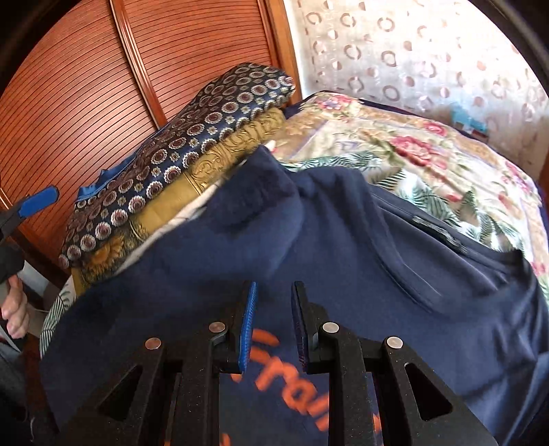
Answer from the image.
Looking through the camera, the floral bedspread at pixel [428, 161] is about 571mm away.
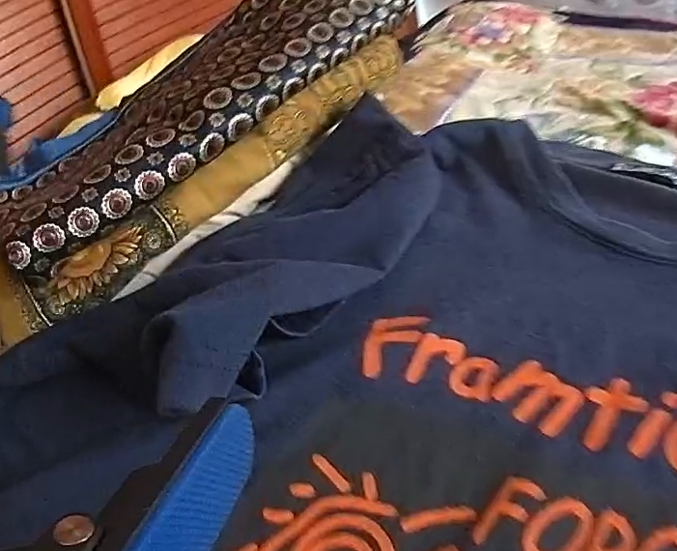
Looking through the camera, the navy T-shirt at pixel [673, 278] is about 235mm away.
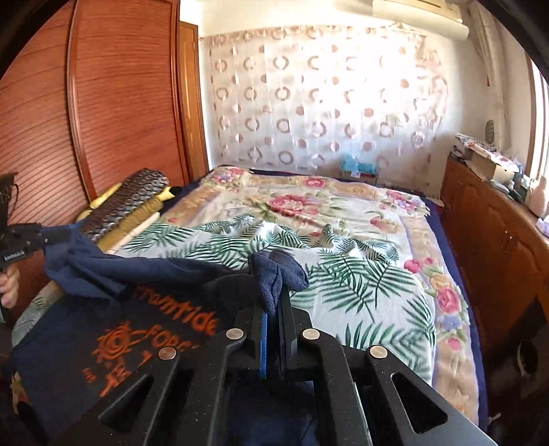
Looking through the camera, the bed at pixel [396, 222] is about 884mm away.
